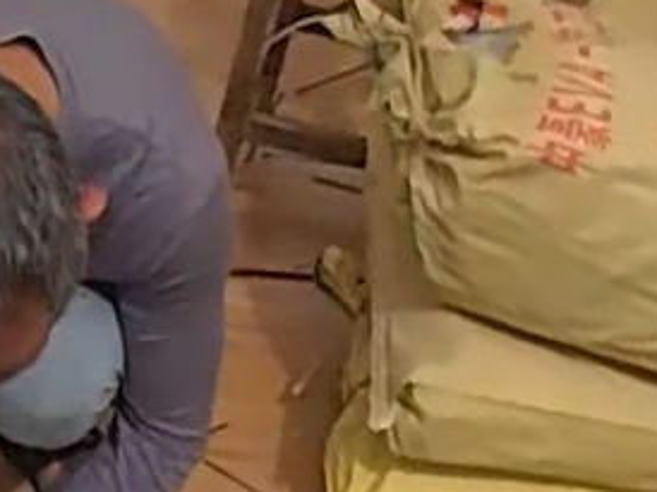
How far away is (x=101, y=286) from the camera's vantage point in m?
1.065

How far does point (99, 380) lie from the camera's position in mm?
1095

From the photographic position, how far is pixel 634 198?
1.147m

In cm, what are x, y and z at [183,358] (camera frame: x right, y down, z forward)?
(-12.0, 9.3, 112.3)

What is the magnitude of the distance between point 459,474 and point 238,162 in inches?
33.05

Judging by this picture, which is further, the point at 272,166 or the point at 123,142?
the point at 272,166

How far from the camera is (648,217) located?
115.0 cm

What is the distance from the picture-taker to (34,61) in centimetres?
92.3

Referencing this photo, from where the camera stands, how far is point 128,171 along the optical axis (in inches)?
39.47

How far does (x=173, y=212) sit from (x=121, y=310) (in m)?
0.105

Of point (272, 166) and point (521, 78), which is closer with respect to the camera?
point (521, 78)

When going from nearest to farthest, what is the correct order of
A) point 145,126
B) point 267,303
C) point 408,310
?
point 145,126, point 408,310, point 267,303

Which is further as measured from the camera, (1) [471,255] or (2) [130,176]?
(1) [471,255]

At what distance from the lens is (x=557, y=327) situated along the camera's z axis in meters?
1.223

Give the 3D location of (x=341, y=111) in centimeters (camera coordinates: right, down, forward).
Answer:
(2.3, -23.8, 240.2)

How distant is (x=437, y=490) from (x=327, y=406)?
12.07 inches

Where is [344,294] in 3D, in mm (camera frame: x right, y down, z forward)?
(19, 58, 1657)

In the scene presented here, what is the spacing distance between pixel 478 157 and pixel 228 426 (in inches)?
22.52

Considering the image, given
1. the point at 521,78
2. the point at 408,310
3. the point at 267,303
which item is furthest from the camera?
the point at 267,303

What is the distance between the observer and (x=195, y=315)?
1.099 metres

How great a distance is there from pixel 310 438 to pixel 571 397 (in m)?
0.421

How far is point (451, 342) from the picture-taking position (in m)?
1.260

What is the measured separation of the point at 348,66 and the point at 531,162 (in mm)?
1195
